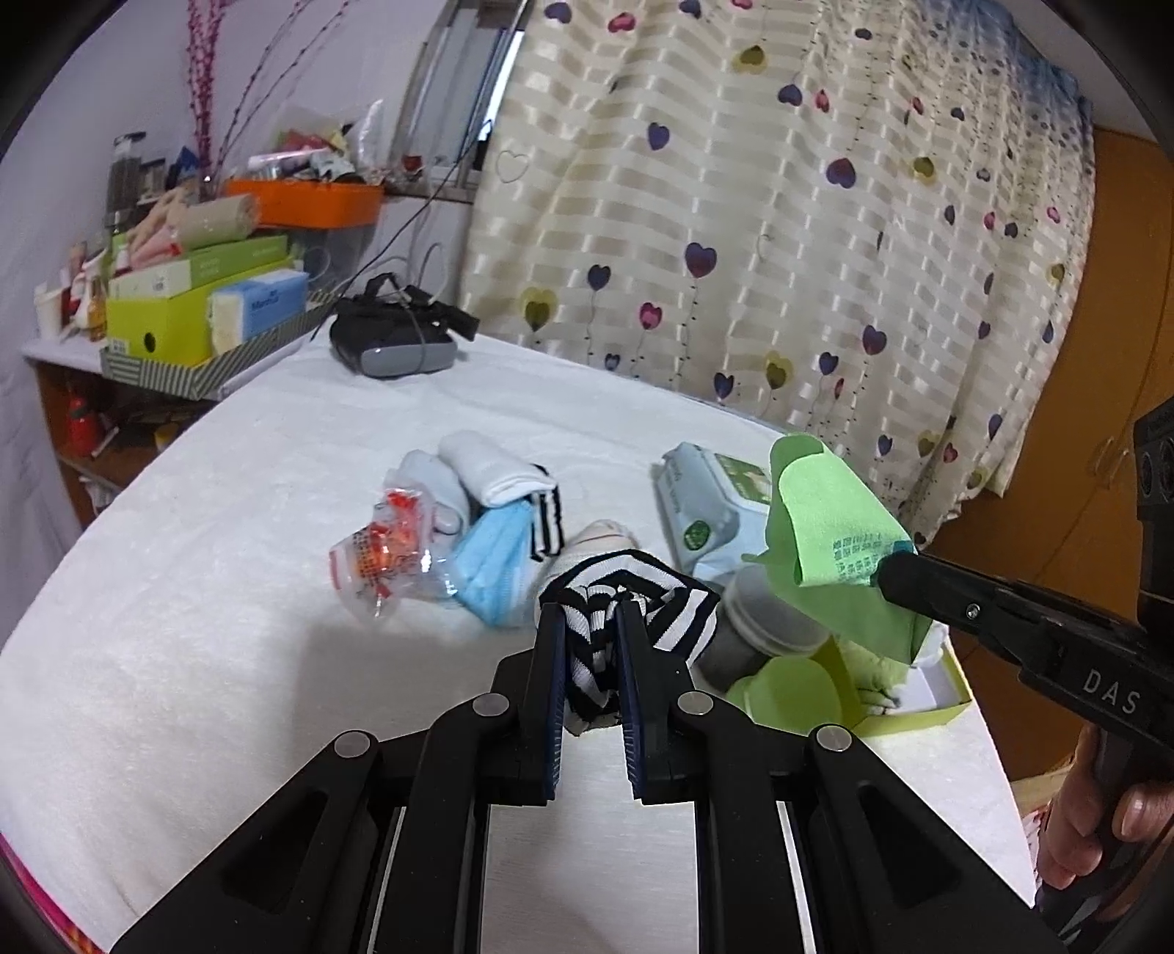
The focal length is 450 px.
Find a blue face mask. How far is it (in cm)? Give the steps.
Pixel: (491, 561)
Edges: (486, 623), (493, 508)
Size in the image = √((493 − 486)² + (623 − 508)²) = 115 px
Physical size ≈ 6.8 cm
Distance from the camera = focal length × physical size / size in the image = 450 × 6.8 / 115 = 26.6 cm
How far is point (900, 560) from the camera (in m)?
0.128
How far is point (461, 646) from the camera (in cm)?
22.9
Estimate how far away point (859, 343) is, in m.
0.802
